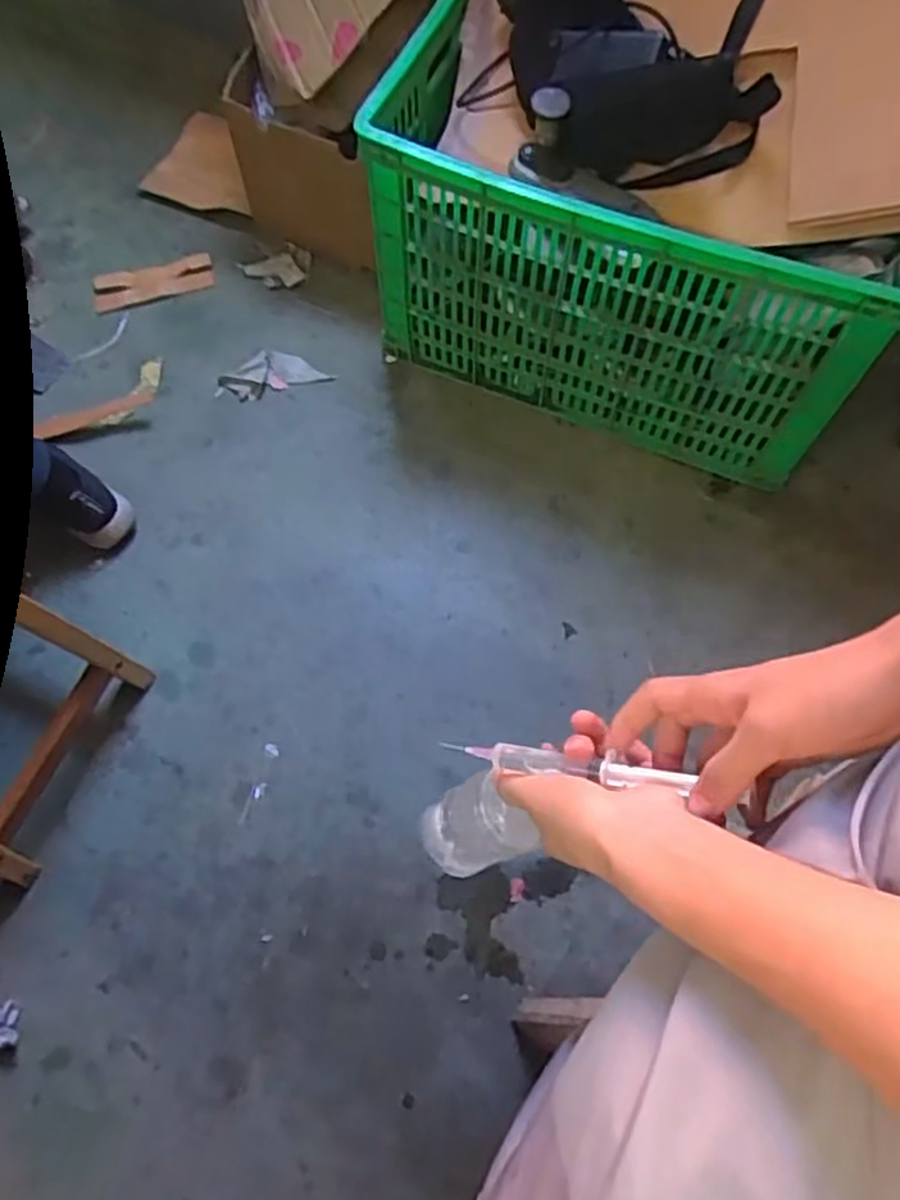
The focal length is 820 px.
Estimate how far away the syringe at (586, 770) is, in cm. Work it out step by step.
Edges: (441, 747), (694, 786)
Real span: about 15.9 cm
Apparent span = sqrt((694 - 441)^2 + (786 - 747)^2) = 256 px
Depth = focal length * real span / apparent span = 820 * 15.9 / 256 = 50.9 cm
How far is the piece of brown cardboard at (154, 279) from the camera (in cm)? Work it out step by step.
Edges: (93, 296), (213, 270)
Real span: about 20.4 cm
Apparent span = sqrt((213 - 93)^2 + (296 - 270)^2) = 123 px
Depth = focal length * real span / apparent span = 820 * 20.4 / 123 = 136.0 cm
